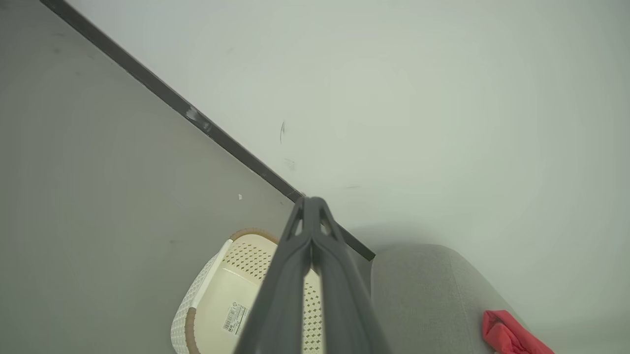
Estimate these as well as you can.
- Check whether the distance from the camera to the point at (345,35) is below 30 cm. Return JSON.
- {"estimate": false}
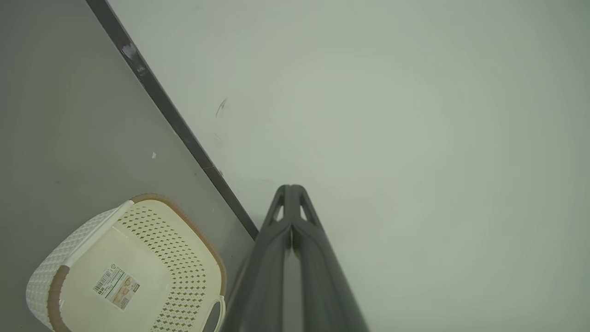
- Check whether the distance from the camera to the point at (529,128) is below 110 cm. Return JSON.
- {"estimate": true}
